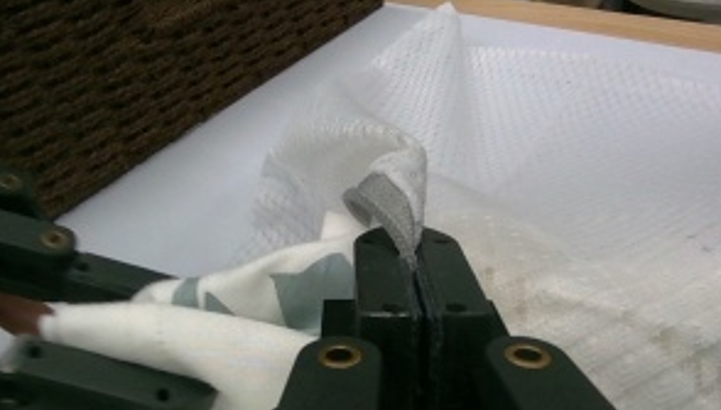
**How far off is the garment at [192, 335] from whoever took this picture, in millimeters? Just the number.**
95

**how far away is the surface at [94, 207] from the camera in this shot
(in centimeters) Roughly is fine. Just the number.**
30

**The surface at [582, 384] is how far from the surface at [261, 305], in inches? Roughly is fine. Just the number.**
3

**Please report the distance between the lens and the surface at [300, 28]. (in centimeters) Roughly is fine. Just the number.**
40

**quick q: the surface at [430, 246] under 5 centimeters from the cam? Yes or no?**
no

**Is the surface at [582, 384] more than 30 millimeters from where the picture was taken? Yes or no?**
yes

